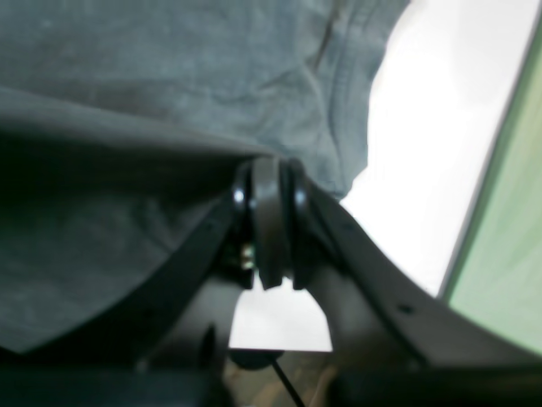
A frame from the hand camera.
<question>Please tell me the depth of pixel (355, 50) as seen from the camera.
Options: 18.4 centimetres | 4.7 centimetres | 9.3 centimetres</question>
<answer>18.4 centimetres</answer>
<question>Which is nearer in depth, pixel (412, 290) or pixel (291, 307)?
Options: pixel (291, 307) | pixel (412, 290)</question>
<answer>pixel (412, 290)</answer>
<question>Of the two, pixel (537, 291) and pixel (490, 84), which is closest to the camera?
Options: pixel (490, 84) | pixel (537, 291)</question>
<answer>pixel (490, 84)</answer>
<question>Could you figure out which of pixel (291, 258) and pixel (471, 131) is farther away?
Options: pixel (471, 131) | pixel (291, 258)</question>
<answer>pixel (471, 131)</answer>
